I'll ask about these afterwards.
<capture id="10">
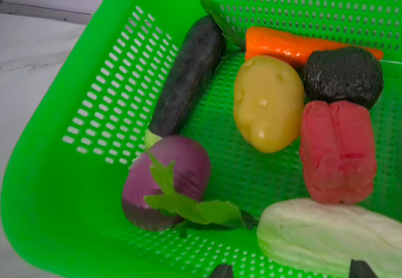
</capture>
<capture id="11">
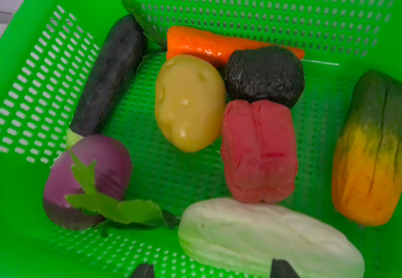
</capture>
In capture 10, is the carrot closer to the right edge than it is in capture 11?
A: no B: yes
B

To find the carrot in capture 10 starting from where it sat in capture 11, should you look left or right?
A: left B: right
B

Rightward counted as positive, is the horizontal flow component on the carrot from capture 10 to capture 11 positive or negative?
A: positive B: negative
B

